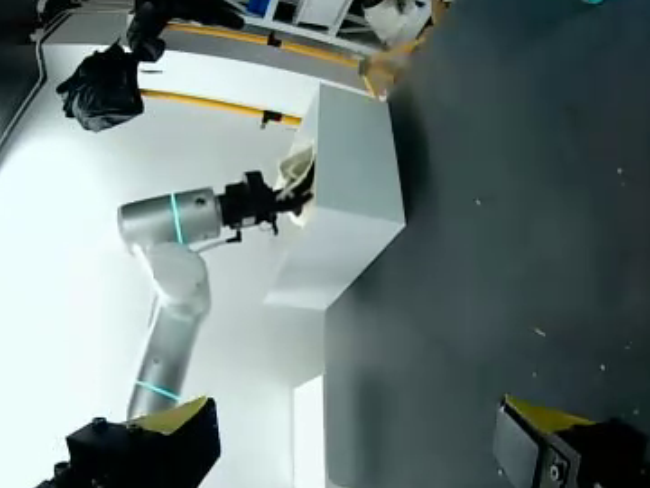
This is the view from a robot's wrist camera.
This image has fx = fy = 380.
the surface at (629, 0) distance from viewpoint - 19.7 cm
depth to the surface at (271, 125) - 210.8 cm
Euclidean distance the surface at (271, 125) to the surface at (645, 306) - 211.7 cm
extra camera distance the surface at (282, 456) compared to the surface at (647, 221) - 124.9 cm
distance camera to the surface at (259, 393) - 153.8 cm
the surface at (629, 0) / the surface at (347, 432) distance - 73.4 cm
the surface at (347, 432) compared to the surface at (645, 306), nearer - the surface at (645, 306)
